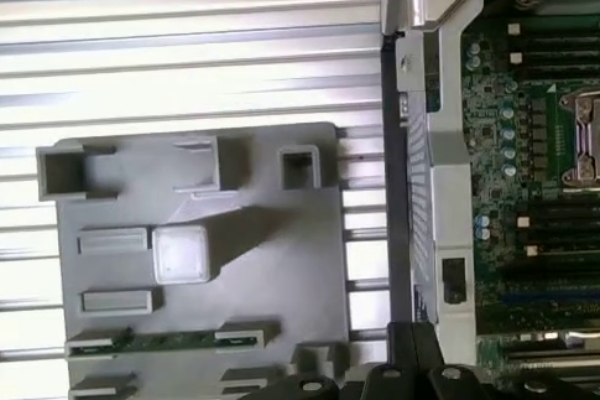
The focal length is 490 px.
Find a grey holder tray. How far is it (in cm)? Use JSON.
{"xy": [203, 244], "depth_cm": 23.3}
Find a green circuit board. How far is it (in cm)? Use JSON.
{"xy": [518, 126], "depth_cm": 35.7}
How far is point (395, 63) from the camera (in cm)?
35.7
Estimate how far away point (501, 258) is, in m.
0.359
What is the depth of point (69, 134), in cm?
37.8
